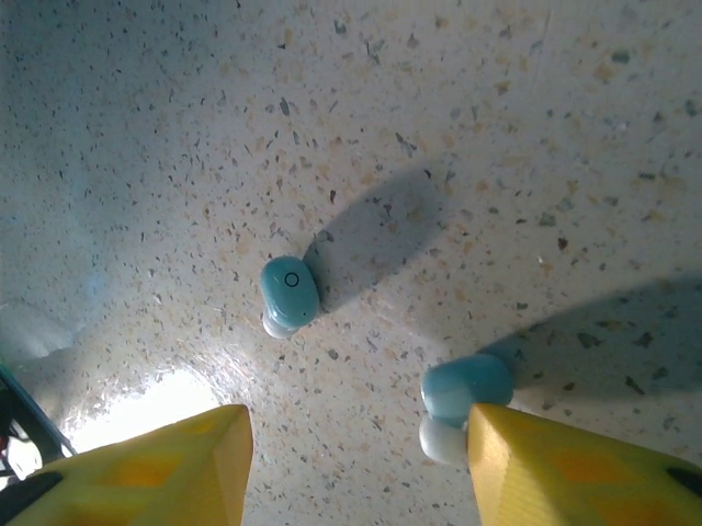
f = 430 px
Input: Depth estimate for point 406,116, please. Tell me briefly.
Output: Point 406,116 is at a depth of 0.102 metres.
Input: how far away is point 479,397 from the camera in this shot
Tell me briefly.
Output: Measured from the camera, point 479,397 is 0.097 metres away.
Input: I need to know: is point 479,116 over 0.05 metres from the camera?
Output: Yes.
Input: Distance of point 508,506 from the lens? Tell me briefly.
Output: The camera depth at point 508,506 is 0.071 metres.
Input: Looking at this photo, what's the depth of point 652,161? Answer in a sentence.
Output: Seen from the camera, point 652,161 lies at a depth of 0.077 metres.
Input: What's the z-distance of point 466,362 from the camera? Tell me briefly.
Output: Point 466,362 sits 0.101 metres from the camera.
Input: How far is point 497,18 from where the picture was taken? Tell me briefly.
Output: The camera sees point 497,18 at a depth of 0.086 metres.
